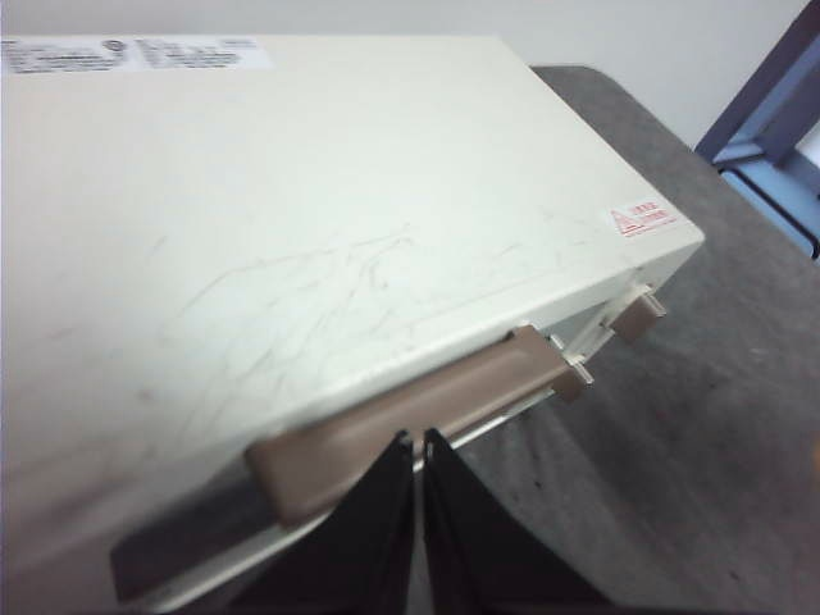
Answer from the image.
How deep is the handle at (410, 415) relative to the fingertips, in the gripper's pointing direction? About 6.5 cm
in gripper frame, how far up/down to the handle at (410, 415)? Down: 3.7 cm
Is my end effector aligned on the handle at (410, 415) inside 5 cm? Yes
